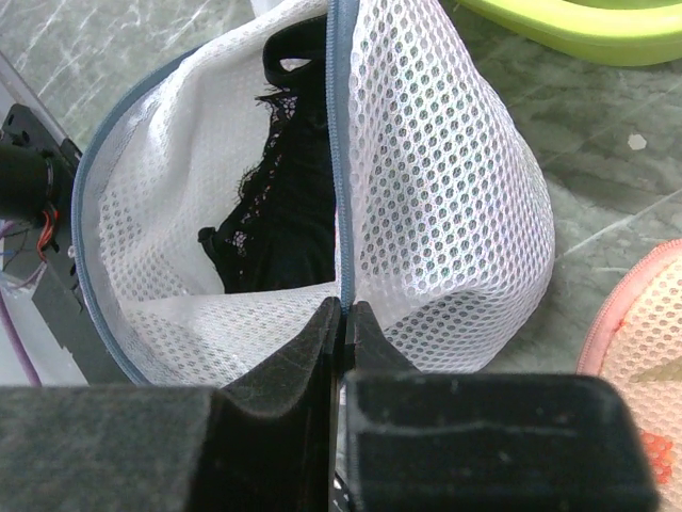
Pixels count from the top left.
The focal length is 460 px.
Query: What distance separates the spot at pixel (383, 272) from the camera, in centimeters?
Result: Around 14.5 centimeters.
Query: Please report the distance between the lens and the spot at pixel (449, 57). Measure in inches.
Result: Around 5.2 inches.
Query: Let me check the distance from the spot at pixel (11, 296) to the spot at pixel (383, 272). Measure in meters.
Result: Around 0.424 meters.
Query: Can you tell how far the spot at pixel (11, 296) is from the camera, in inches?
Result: Around 17.0 inches.
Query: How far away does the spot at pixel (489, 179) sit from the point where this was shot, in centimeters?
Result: Around 13.9 centimeters.
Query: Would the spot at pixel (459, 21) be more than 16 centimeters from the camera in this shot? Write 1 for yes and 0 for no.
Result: 1
